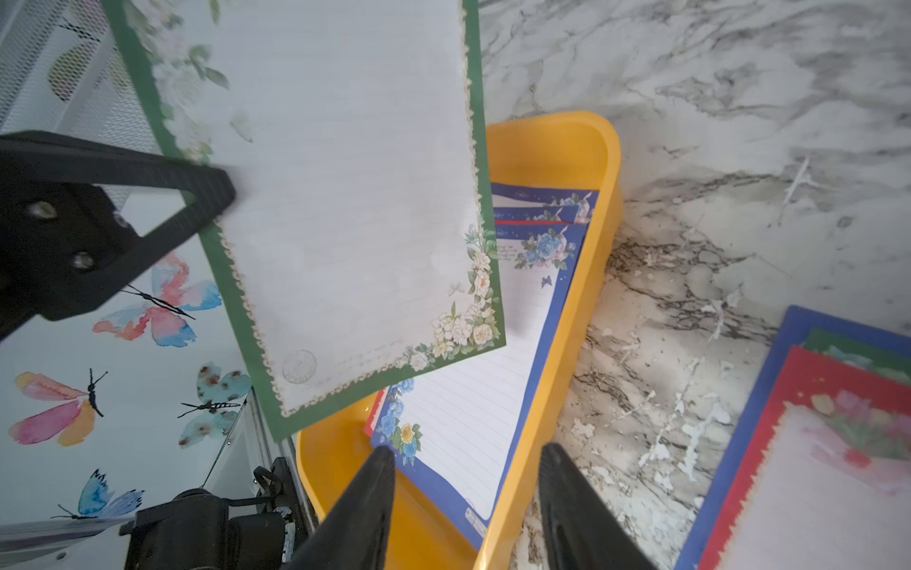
Ignoring left-right and up-down, how far ahead of the fingers along the gripper's pointing direction is the stationery paper at <320, 96>?
a. 9.6 cm
b. 5.0 cm
a
Ignoring left-right and up-down, how far ahead of the fingers along the gripper's pointing direction is the yellow plastic tray at <555, 151>?
a. 11.9 cm
b. 6.4 cm
c. 22.4 cm
c
Side of the stationery paper at <320, 96> with respect to the end effector: left or right?
a. left
b. right
a
What's the sideways correction so the jaws line up with the yellow plastic tray at <555, 151>?
a. right: 7.9 cm
b. left: 7.9 cm
a
For the hand to aim right at the yellow plastic tray at <555, 151>, up or down according to its camera?
a. down
b. up
b
